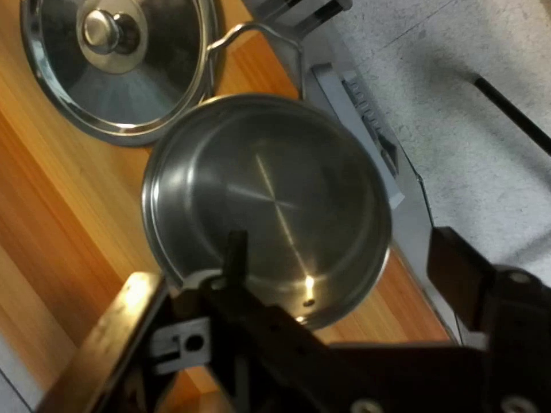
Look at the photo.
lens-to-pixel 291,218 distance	6.9 inches
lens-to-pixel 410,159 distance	27.7 inches
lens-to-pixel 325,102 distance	10.7 inches
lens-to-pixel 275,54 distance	6.6 inches
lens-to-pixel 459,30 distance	24.8 inches
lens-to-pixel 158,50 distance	7.1 inches
